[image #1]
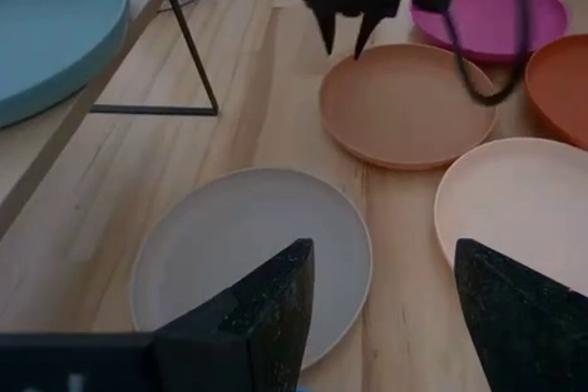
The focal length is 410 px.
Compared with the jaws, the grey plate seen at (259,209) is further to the left in the image.
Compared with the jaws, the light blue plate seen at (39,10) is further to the left in the image.
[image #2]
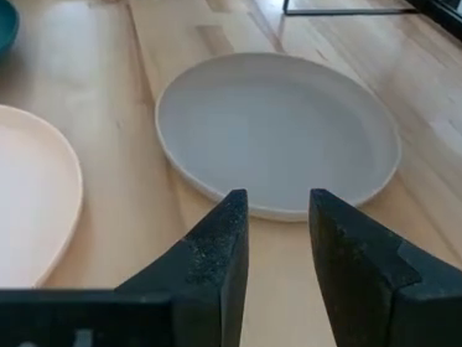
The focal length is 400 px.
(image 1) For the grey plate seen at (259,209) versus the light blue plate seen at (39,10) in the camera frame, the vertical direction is down.
